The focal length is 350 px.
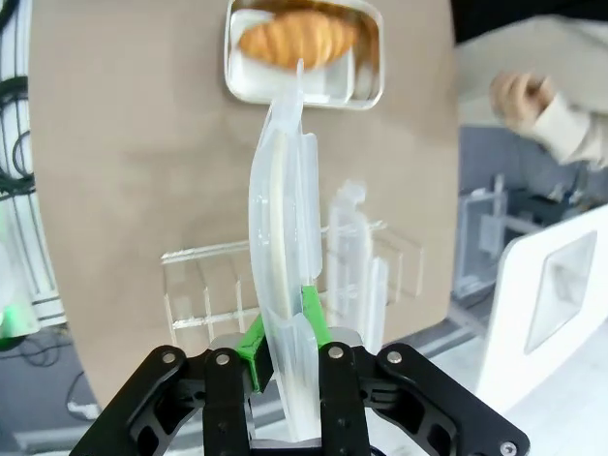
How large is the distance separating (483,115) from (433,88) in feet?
0.441

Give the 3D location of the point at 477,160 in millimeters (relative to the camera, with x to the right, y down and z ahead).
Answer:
(903, -356, 1663)

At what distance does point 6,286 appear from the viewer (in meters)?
0.392

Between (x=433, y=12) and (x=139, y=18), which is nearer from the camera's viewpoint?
(x=139, y=18)

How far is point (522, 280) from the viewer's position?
69.7cm

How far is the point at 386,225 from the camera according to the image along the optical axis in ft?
1.633

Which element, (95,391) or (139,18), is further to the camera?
(95,391)

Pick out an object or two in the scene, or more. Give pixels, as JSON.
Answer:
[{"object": "clear lid", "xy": [279, 218]}]

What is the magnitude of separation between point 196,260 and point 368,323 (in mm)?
212

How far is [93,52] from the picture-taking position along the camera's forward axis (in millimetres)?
303

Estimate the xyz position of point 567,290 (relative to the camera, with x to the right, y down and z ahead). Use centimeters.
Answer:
(79.4, 18.4, 83.8)

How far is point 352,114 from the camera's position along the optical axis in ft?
1.443

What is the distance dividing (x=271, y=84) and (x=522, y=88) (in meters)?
0.303

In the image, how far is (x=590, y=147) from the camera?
15.15 inches

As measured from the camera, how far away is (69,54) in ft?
0.958

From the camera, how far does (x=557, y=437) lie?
3.565 feet

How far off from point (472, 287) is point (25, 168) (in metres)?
1.985

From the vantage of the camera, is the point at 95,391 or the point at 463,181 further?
the point at 463,181
